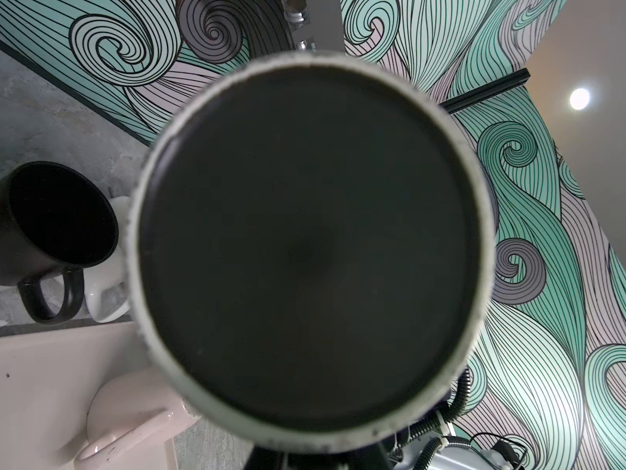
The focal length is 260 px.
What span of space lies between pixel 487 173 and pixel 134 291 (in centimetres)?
88.9

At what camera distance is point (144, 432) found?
251 millimetres

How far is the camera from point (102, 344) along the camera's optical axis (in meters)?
0.314

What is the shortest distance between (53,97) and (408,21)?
601 millimetres

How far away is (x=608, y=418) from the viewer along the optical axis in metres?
0.591

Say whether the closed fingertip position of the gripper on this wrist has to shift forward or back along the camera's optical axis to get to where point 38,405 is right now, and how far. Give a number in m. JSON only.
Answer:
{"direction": "forward", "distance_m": 0.149}

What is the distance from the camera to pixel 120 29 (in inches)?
15.36

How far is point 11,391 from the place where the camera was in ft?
0.750

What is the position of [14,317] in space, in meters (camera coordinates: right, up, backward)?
(-0.283, -0.073, -0.251)

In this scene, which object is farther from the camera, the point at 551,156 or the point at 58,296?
the point at 551,156

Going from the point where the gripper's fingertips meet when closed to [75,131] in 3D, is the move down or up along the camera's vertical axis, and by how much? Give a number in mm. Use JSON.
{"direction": "up", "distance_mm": 193}

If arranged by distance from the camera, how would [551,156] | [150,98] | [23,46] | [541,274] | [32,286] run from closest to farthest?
1. [32,286]
2. [23,46]
3. [150,98]
4. [541,274]
5. [551,156]

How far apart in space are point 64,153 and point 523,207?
971 millimetres

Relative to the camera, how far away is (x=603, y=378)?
0.607 m

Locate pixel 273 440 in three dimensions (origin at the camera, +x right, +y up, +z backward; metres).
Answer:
(-0.008, -0.038, -0.051)

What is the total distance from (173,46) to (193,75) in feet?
0.187

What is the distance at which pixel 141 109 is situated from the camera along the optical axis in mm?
510

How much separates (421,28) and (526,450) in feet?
3.021

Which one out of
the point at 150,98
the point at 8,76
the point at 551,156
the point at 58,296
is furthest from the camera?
the point at 551,156

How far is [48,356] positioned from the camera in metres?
0.262

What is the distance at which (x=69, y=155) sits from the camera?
365 mm

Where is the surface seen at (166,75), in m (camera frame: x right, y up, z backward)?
(-0.255, 0.260, -0.470)

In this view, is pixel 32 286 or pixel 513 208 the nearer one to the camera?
pixel 32 286

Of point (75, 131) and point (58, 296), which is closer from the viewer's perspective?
point (58, 296)

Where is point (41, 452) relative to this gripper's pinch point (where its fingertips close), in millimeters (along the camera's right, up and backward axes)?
(-243, -128, -140)

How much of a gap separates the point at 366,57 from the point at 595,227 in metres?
0.709

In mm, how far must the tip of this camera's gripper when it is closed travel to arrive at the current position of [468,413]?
769
